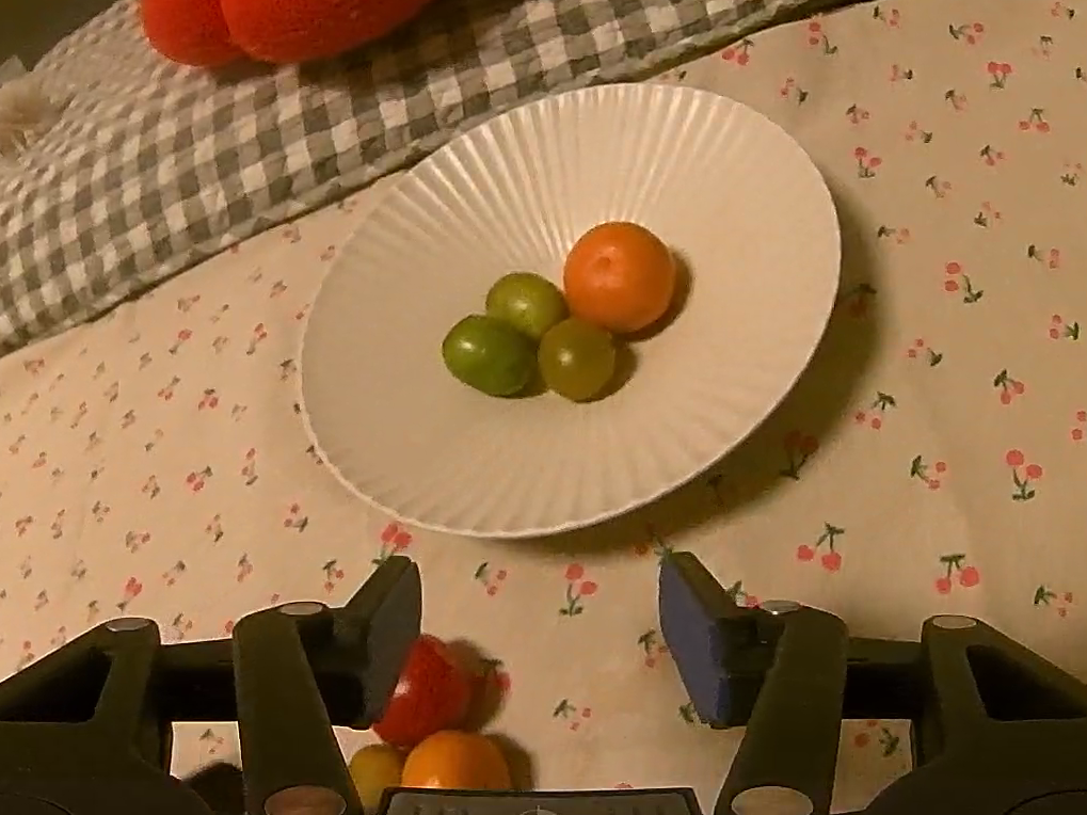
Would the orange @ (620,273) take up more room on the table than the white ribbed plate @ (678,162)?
no

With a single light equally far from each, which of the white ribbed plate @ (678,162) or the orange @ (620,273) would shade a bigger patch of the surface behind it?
the white ribbed plate

